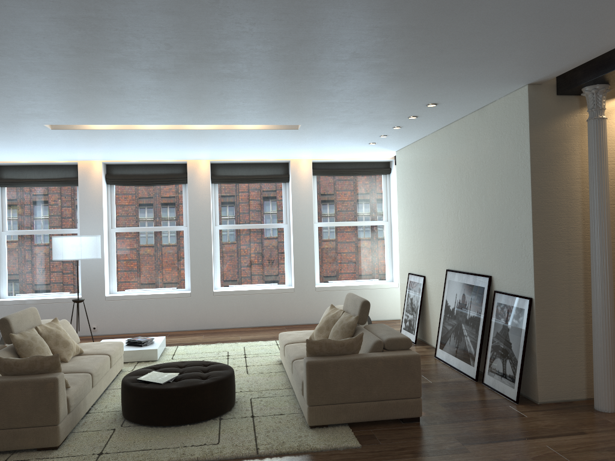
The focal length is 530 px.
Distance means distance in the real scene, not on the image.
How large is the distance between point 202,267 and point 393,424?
18.5 feet

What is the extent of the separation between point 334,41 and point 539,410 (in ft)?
12.0

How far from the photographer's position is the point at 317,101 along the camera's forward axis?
214 inches

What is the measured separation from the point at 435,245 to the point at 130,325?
5.40 m

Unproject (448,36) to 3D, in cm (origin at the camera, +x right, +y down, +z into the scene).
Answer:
(99, -135, 371)

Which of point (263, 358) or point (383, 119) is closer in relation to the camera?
point (383, 119)

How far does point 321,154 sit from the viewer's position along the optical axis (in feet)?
29.8

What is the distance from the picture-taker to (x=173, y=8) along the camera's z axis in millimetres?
3121

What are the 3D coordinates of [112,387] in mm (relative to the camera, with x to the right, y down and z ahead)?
(-2141, 1725, 5851)

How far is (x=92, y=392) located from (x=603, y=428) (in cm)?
455

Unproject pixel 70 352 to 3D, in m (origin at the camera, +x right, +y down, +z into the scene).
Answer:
(-2.50, 1.29, 5.61)

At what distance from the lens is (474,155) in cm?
613

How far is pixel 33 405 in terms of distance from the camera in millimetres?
4120

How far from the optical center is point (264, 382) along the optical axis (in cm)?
589

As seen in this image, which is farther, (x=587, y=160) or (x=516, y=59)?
(x=587, y=160)

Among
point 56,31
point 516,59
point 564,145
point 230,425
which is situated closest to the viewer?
point 56,31

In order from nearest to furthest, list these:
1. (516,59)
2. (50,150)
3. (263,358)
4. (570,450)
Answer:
(570,450) < (516,59) < (263,358) < (50,150)

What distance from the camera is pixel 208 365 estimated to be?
17.7 feet

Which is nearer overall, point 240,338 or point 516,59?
point 516,59

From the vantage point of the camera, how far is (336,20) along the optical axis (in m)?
3.38

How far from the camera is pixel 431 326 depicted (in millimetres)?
7587

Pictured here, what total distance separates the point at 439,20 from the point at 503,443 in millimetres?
3128

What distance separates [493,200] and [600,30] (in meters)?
2.28
